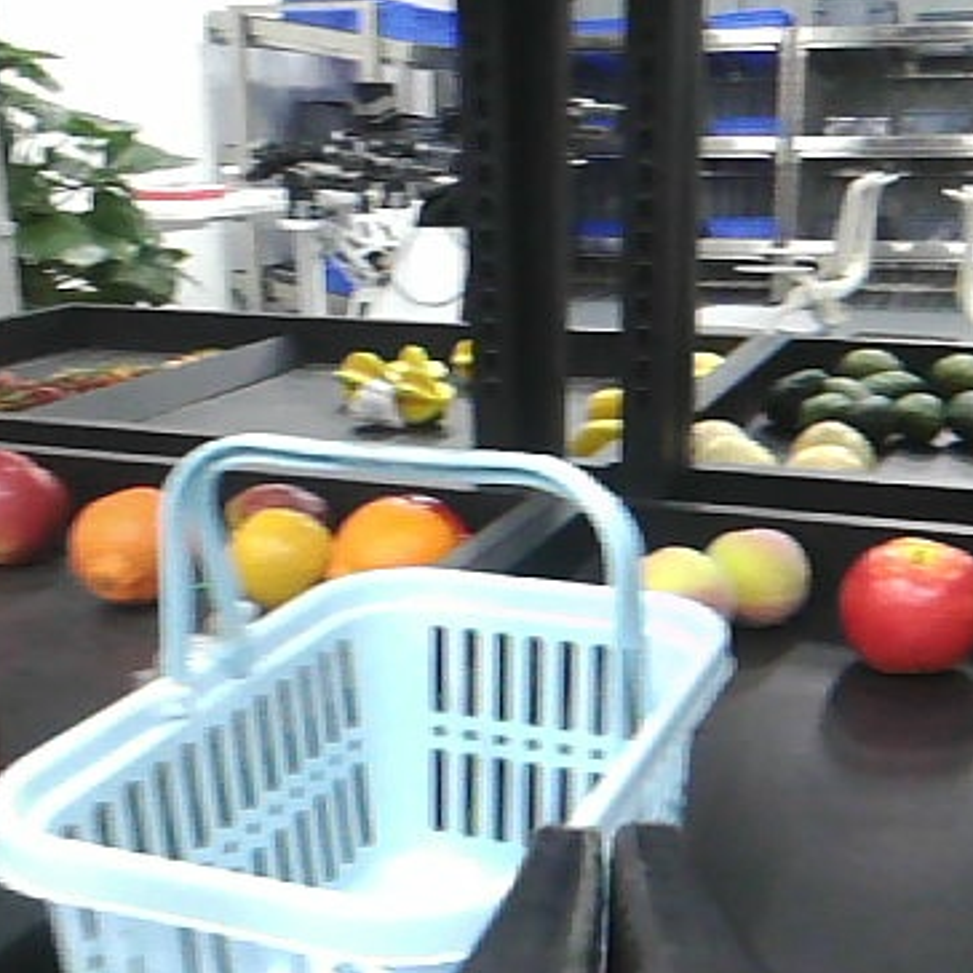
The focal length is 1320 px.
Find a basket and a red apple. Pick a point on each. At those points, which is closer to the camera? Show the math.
Basket: at (268, 848), depth ≈ 57.2 cm
Red apple: at (6, 501), depth ≈ 110.9 cm
Compare the depths: 57.2 < 110.9
Answer: basket
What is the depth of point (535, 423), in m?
1.13
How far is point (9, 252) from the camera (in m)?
2.07
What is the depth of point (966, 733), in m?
0.82
